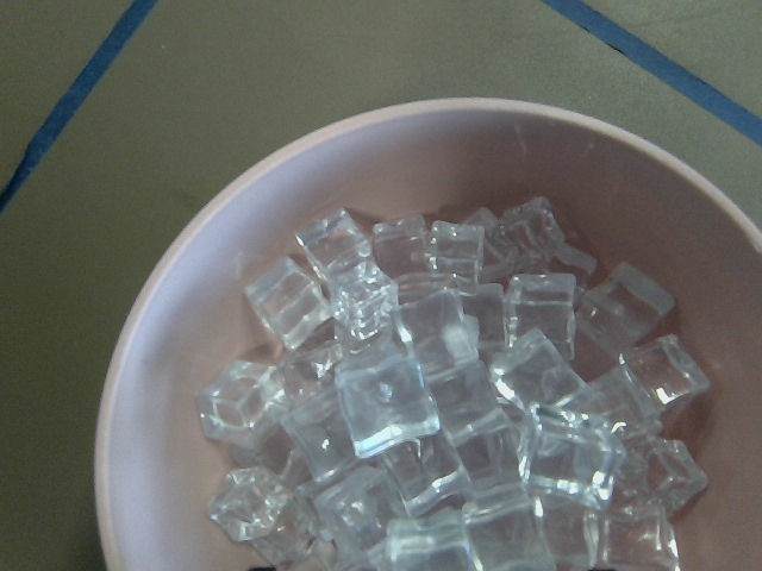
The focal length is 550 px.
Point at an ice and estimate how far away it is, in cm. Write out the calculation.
Location: (289, 303)
Edge pixels: (263, 276), (314, 329)
Span in pixels = √((314 − 263)² + (329 − 276)²) = 74 px
Physical span ≈ 2.6 cm
Distance from the camera = focal length × physical span / span in pixels = 550 × 2.6 / 74 = 19.3 cm
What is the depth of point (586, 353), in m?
0.192
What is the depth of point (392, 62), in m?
0.251
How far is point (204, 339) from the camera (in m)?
0.185
